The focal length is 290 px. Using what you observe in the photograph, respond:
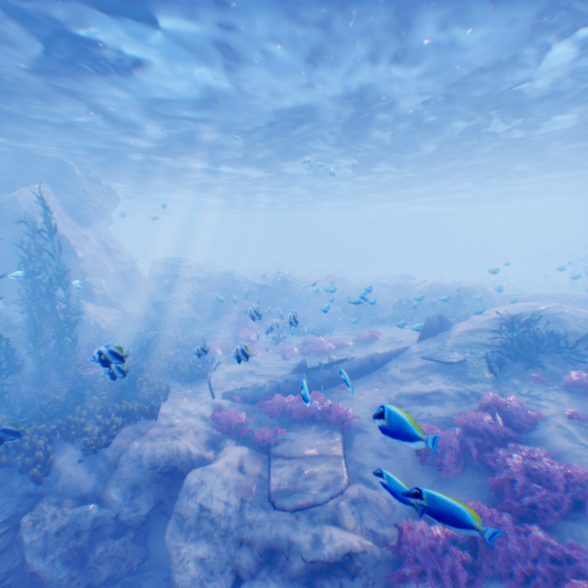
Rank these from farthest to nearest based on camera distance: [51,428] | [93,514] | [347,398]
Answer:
[347,398], [51,428], [93,514]

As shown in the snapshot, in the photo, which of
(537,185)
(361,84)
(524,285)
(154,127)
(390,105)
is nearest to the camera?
(361,84)

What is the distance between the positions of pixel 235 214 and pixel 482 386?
172 ft

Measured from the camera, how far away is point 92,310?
58.0 ft

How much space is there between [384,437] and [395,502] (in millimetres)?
1837

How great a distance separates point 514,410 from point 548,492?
2351mm

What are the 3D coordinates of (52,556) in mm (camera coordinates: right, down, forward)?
(-5515, 5998, 6723)

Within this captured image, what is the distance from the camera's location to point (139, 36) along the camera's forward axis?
9.17m

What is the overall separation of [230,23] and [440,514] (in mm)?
12464

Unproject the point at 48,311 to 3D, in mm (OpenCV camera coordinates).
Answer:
(-11213, 817, 13414)

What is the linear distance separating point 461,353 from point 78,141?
23037 mm

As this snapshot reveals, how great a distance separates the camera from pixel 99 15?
8305mm

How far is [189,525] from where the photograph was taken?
699 centimetres

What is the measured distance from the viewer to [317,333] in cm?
1939

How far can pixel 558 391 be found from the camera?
8656 millimetres

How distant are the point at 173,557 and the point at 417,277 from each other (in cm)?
5408

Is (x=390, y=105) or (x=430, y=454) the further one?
(x=390, y=105)

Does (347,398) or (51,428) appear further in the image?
(347,398)

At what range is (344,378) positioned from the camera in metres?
6.01

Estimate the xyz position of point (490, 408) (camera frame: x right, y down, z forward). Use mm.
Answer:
(5483, 3198, 8219)

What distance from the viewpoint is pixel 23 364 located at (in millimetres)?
11438

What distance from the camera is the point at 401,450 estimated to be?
27.7 ft

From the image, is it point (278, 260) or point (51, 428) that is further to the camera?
point (278, 260)
